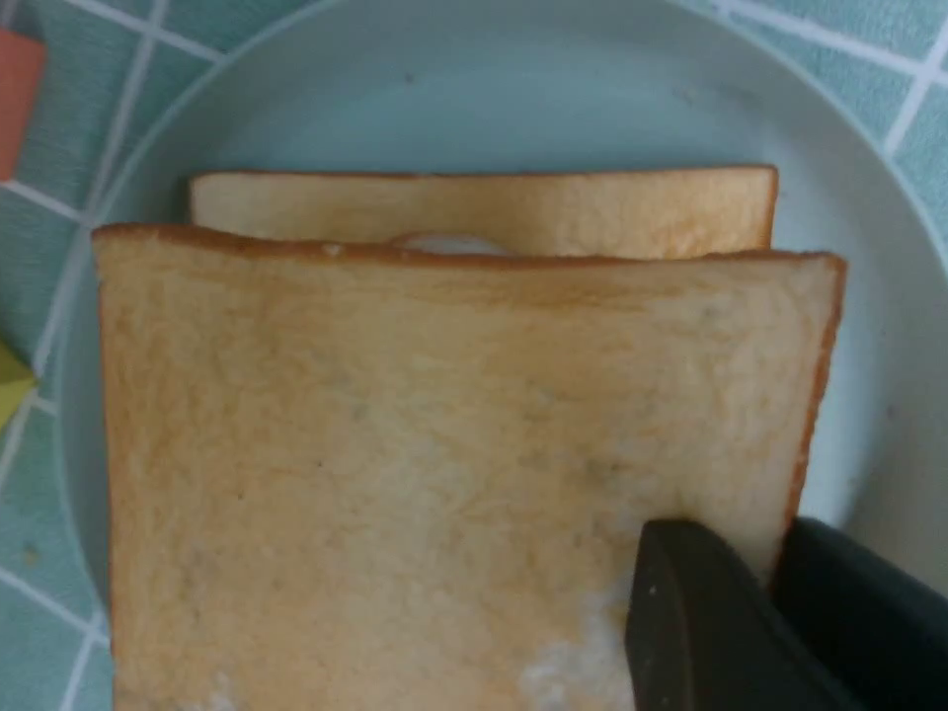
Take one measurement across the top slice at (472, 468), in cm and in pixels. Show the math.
Actual size ≈ 8.9 cm
Edges: (109, 468), (805, 468)
Size in pixels = 805 - 109 = 696 px
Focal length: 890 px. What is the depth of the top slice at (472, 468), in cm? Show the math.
Depth = focal length · actual size / size in pixels = 890 · 8.9 / 696 = 11.4 cm
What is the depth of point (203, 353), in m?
0.12
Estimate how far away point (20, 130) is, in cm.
23.8
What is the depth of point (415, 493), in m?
0.11
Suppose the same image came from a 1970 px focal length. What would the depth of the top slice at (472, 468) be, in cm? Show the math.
Depth = focal length · actual size / size in pixels = 1970 · 8.9 / 696 = 25.2 cm
